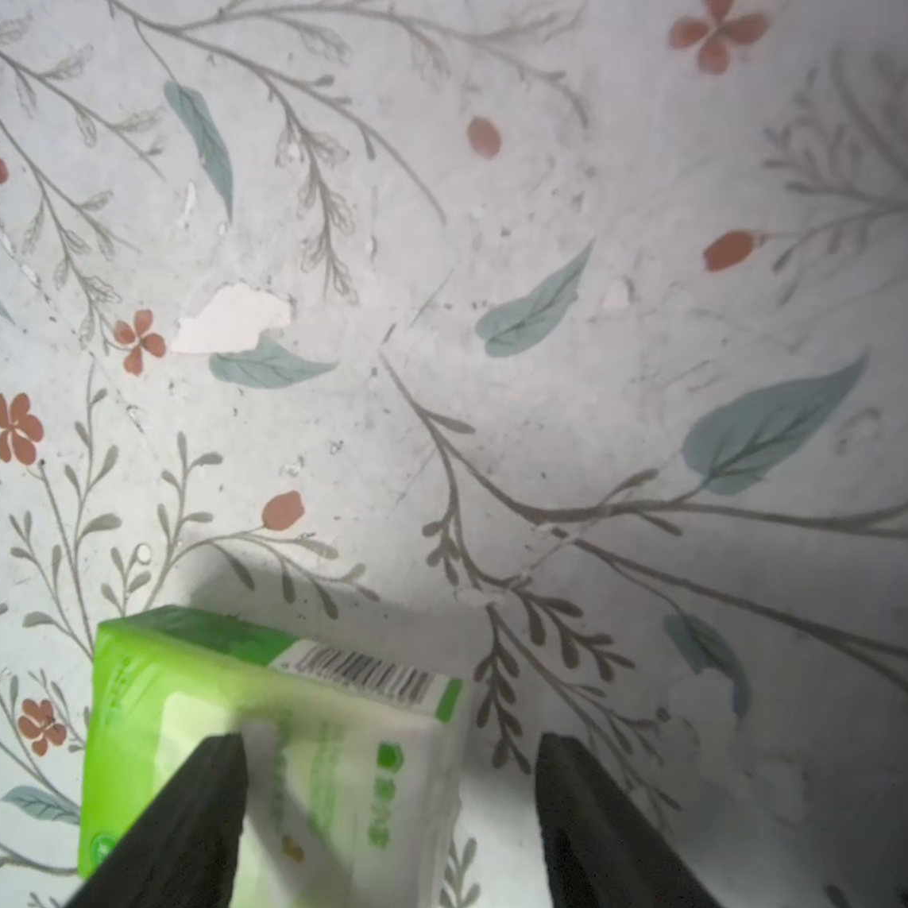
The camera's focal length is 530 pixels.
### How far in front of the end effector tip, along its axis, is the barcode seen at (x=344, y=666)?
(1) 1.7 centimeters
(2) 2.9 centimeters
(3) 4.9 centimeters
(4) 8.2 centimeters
1

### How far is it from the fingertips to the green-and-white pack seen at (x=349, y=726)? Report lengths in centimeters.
1.3 centimeters

